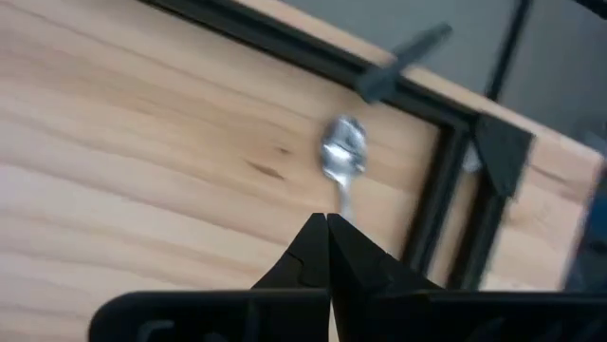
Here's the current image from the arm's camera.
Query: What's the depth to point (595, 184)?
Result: 317 mm.
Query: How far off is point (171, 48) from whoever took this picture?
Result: 223 mm.
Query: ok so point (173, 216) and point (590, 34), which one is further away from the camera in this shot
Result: Point (590, 34).
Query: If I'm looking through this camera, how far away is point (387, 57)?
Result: 258 mm.
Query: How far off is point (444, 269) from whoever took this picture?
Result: 275 mm.
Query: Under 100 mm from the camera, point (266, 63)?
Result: No.
